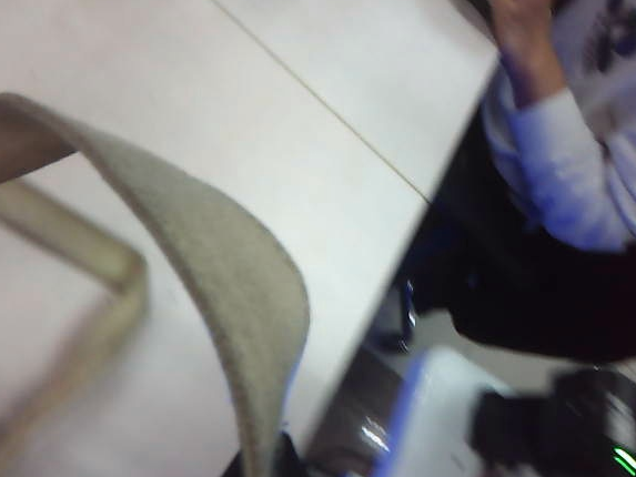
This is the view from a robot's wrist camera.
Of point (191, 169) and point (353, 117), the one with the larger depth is point (353, 117).
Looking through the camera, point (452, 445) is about 16.7 inches away.
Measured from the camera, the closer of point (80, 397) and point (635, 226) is point (80, 397).
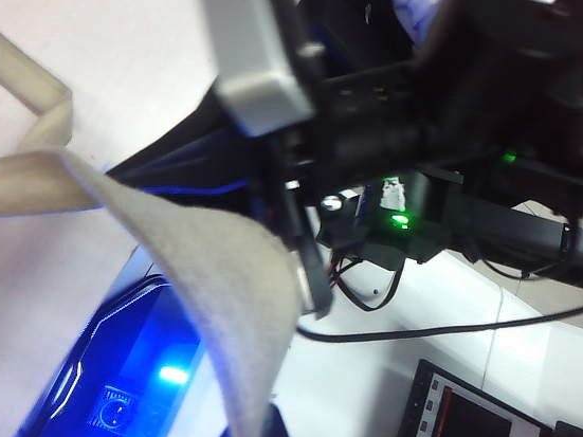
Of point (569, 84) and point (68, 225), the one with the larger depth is point (68, 225).
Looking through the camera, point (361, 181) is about 9.1 inches away.
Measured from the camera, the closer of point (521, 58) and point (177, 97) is point (521, 58).
